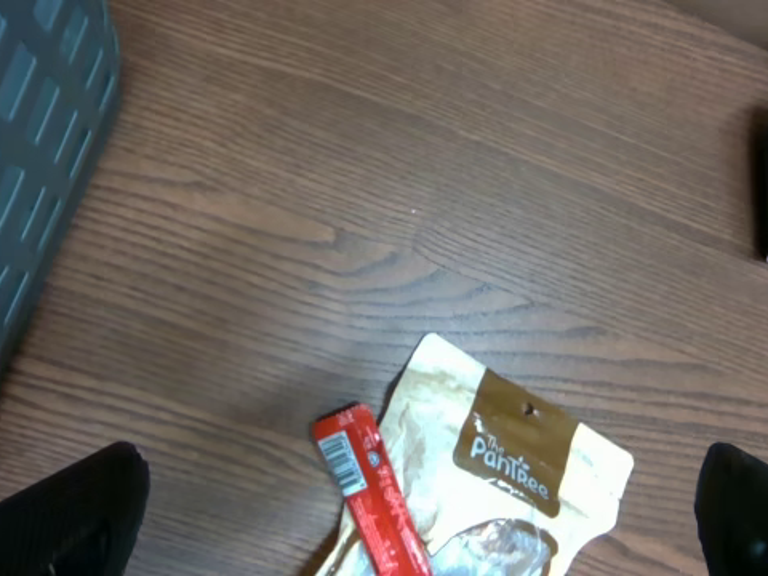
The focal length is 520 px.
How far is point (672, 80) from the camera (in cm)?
37.7
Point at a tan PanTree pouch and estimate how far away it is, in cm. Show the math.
Pixel: (512, 477)
Edges: (382, 421), (583, 543)
Size in pixels = √((583 − 382)² + (543 − 421)²) = 235 px
Actual size ≈ 13.7 cm
Distance from the camera = focal length × actual size / size in pixels = 520 × 13.7 / 235 = 30.3 cm
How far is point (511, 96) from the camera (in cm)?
34.8
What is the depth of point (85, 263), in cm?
28.0
